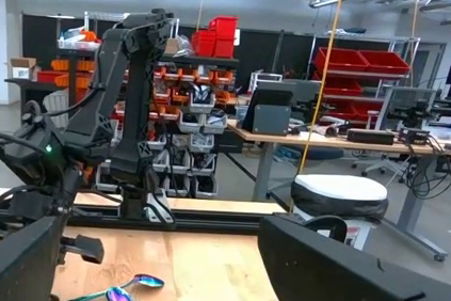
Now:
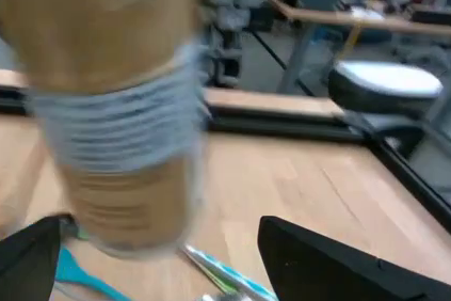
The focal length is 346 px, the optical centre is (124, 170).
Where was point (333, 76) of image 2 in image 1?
[293, 186]
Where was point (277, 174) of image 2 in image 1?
[227, 261]
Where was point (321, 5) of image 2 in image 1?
[273, 130]
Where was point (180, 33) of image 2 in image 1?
moved
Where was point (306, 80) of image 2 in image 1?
[278, 192]
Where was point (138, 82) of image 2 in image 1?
moved
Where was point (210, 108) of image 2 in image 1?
[172, 212]
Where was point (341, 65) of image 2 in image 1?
[298, 177]
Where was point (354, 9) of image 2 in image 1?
[301, 132]
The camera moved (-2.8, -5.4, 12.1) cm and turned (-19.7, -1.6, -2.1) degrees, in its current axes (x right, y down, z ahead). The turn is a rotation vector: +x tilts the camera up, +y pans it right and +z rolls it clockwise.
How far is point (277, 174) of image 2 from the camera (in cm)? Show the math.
Same point in image 1: (227, 261)
Lens distortion: small
Without the rotation = (227, 261) rotated by (19.7, 1.6, 2.1) degrees = (233, 144)
Parallax in x = 233 - 277 = -44 px
Pixels from centre = 233 - 124 = 109 px
Depth = (focal length · move right - pixels from centre · move ahead) / parallax = (346 · (-2.8) - 109 · 12.1) / (-44) = (-968.8 - 1318.9) / (-44) = -2287.7 / (-44) = 52.0 cm
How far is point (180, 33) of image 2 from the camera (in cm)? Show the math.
Same point in image 1: it moved, so can't triangulate
Depth ≈ 9.2 cm
